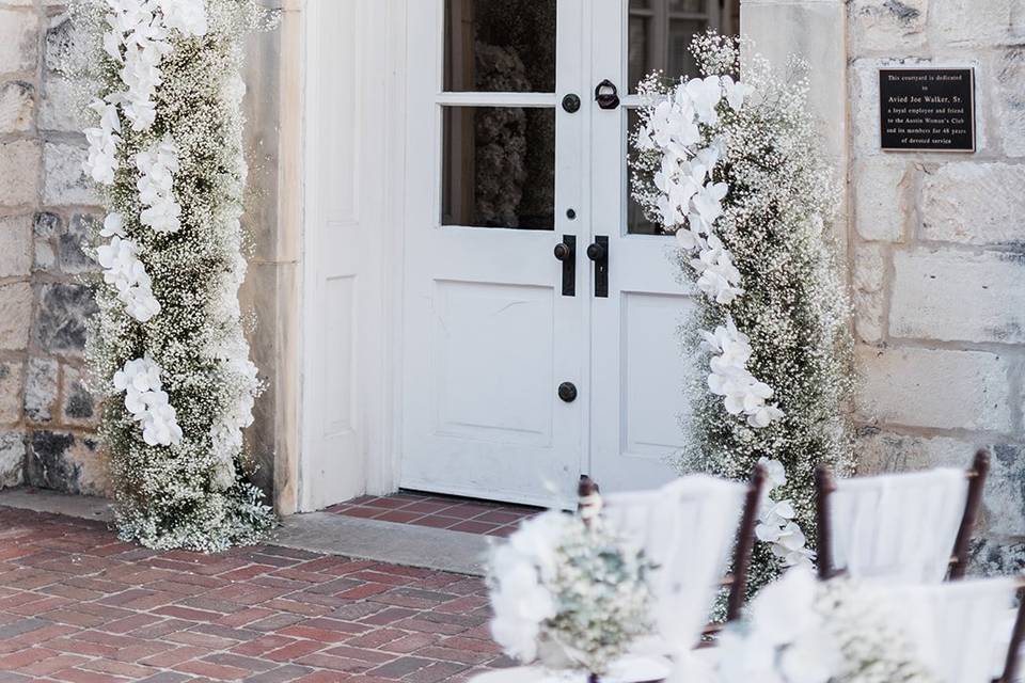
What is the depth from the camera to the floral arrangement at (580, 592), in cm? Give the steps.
Edge pixels: (485, 569), (654, 569)
True size across the view ~ 23.9 cm
Size in the image = 654 - 485 = 169 px
Focal length ~ 2580 px
Distance from the camera = focal length * true size / size in the image = 2580 * 23.9 / 169 = 364.9 cm
